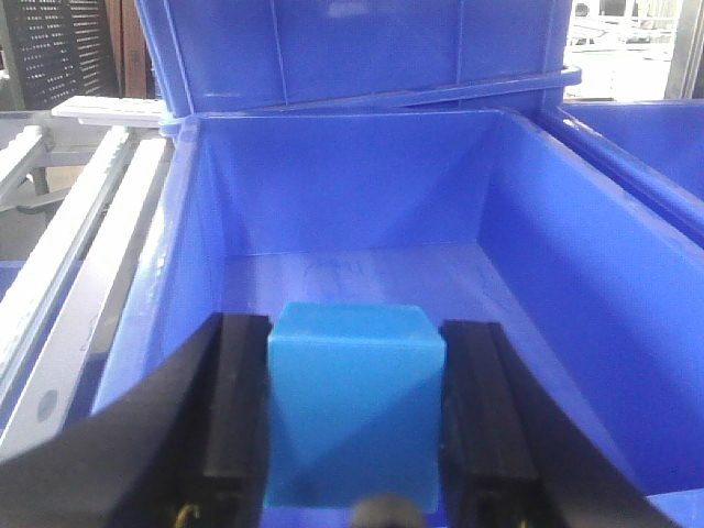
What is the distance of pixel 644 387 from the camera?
1.273ft

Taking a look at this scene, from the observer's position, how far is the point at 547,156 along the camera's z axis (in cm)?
49.1

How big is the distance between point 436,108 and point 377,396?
20.74 inches

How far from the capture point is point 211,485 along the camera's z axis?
7.6 cm

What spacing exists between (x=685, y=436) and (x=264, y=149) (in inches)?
17.03

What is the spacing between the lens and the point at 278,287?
58.4 cm

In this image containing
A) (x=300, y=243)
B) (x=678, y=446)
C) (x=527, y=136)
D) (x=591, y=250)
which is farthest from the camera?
(x=300, y=243)

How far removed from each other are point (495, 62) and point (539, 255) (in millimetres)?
217

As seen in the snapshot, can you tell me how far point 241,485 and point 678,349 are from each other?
0.365 meters

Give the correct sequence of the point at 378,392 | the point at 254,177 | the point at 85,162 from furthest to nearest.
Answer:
the point at 85,162 → the point at 254,177 → the point at 378,392

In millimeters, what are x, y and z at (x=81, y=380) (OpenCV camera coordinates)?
(-203, 111, 434)

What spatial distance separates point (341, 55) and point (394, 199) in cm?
16.6

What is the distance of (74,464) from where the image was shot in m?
0.064

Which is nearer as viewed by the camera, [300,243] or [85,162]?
[300,243]

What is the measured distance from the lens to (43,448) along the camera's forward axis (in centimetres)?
6.8

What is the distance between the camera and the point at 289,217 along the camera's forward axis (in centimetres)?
60.9

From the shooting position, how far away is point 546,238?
0.502 metres

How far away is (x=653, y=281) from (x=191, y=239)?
32.4cm

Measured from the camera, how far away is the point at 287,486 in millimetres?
108

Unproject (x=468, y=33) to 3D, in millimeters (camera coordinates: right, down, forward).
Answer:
(134, -214, 564)

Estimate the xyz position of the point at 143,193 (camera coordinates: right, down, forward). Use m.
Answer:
(-0.250, -0.061, 0.702)

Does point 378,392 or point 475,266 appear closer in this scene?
point 378,392

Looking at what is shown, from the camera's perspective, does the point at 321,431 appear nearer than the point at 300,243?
Yes
